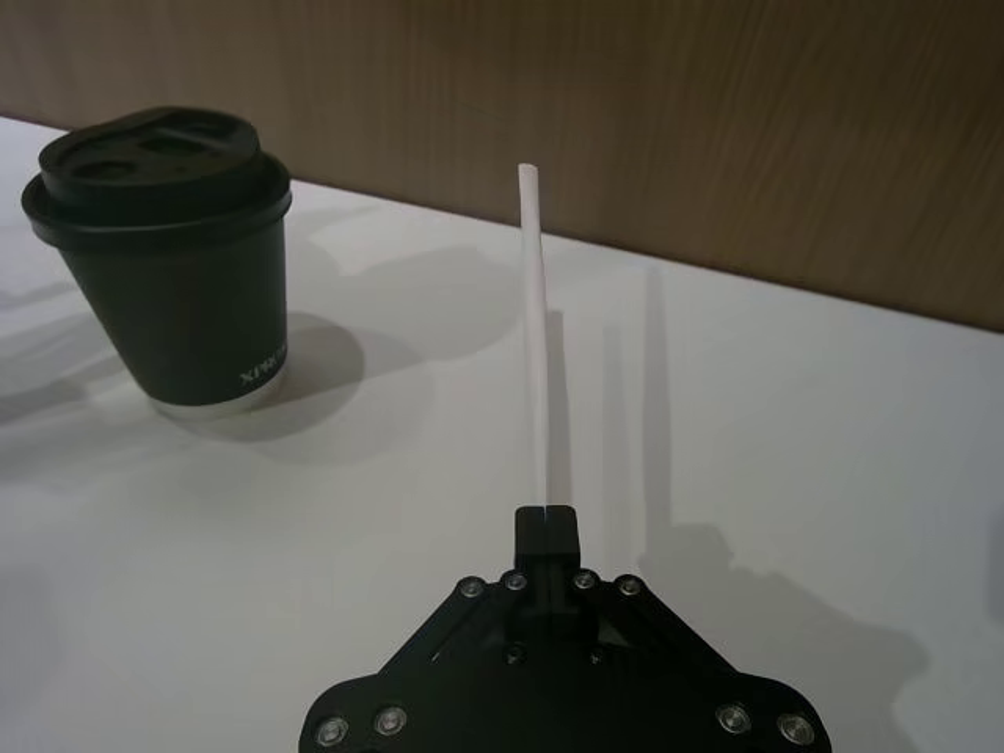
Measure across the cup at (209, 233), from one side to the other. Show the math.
Real size ~ 8.7 cm
Opposite edges: (93, 312), (290, 179)
Size in the image = sqrt((290 - 93)**2 + (312 - 179)**2) = 238 px
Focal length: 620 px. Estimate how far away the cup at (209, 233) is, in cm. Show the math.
Depth = focal length * real size / size in the image = 620 * 8.7 / 238 = 22.7 cm
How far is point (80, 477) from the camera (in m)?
0.238
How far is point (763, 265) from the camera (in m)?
0.401
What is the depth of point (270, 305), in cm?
25.1
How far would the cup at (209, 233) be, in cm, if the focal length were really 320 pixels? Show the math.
Depth = focal length * real size / size in the image = 320 * 8.7 / 238 = 11.7 cm
